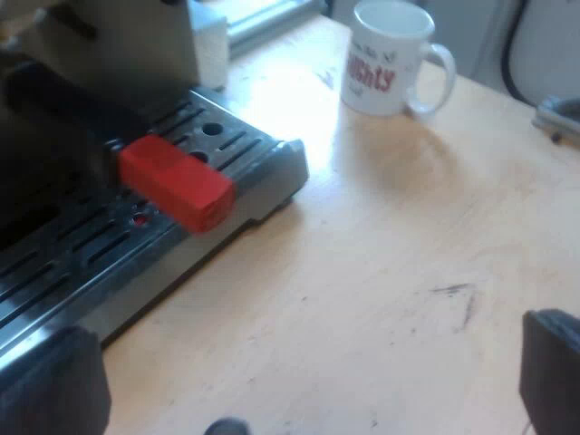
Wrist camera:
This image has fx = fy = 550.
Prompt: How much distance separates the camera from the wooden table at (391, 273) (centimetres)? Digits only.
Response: 43.4

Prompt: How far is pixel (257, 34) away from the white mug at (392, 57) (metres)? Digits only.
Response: 0.203

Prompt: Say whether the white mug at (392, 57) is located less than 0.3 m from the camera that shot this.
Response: No.

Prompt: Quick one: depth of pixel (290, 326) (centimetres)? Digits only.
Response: 39.1

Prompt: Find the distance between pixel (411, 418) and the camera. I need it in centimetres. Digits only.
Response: 35.4

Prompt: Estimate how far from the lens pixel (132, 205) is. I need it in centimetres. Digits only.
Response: 38.7

